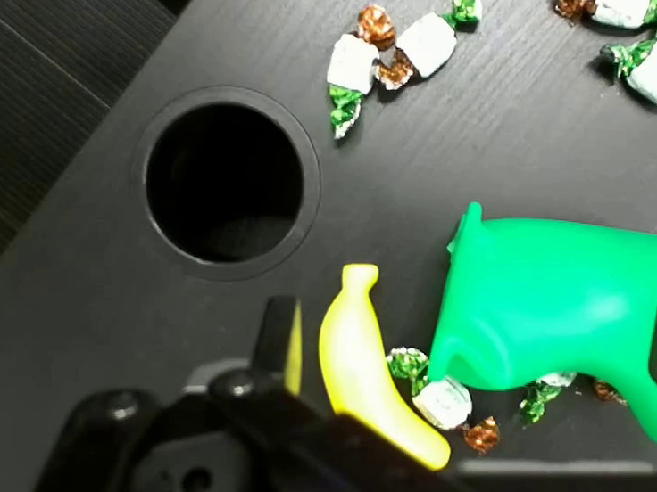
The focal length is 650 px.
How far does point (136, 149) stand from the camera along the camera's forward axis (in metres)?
0.304

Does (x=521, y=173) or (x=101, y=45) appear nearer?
(x=521, y=173)

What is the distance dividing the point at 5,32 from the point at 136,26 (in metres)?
0.217

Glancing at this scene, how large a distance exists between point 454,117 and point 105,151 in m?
0.161

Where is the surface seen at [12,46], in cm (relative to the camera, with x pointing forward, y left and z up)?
(108.8, 51.5, 32.5)

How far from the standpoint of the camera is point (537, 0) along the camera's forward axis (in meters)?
0.288

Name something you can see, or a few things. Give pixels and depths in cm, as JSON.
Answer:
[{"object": "yellow banana", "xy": [356, 354], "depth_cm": 28.4}, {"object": "green toy", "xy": [561, 299], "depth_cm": 23.9}]

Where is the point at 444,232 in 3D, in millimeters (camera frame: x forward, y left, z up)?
(297, -53, 6)

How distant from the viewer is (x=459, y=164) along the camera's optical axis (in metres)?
0.295

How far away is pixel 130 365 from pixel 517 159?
203mm

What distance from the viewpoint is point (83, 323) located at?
312mm

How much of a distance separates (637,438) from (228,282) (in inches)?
7.93

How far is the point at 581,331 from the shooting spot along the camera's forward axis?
0.238m

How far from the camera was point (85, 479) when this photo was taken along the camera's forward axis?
0.302ft

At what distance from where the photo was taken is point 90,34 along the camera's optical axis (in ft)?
3.528

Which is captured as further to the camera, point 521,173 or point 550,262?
point 521,173

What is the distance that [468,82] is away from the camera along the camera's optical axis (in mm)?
293
